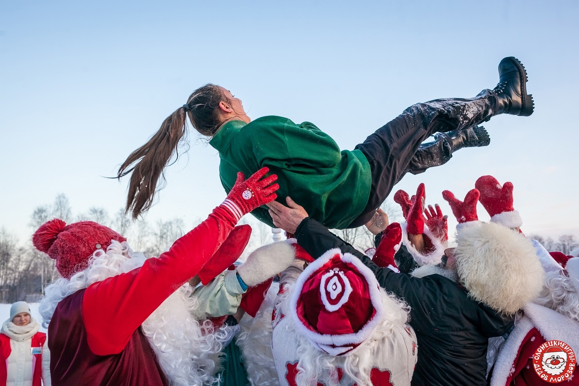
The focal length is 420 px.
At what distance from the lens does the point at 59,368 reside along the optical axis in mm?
1655

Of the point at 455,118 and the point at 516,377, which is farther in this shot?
the point at 455,118

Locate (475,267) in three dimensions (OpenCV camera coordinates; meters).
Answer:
(0.77, 0.31, 1.75)

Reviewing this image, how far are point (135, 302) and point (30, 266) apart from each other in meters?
34.0

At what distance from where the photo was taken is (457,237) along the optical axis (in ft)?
6.36

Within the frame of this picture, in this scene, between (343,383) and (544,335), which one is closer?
(343,383)

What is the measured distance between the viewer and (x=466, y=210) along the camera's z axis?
2602 millimetres

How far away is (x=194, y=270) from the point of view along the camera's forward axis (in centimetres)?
167

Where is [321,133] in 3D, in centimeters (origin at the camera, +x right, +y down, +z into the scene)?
(18, -33, 234)

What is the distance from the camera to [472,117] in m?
2.78

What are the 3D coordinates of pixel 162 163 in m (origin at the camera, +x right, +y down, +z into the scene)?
(-0.74, -0.17, 2.45)

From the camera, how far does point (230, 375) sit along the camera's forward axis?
1.94 meters

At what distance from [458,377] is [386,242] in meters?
0.79

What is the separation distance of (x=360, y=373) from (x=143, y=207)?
64.3 inches

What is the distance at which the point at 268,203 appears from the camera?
7.31 feet

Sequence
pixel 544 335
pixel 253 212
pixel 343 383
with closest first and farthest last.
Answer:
pixel 343 383 → pixel 544 335 → pixel 253 212

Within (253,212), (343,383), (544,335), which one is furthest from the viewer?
(253,212)

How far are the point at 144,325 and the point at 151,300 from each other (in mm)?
218

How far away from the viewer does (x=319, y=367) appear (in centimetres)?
144

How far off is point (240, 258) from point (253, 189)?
0.54 metres

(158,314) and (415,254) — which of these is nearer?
(158,314)

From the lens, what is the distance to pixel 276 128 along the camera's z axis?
218 centimetres

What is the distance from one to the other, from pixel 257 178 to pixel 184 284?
60 centimetres
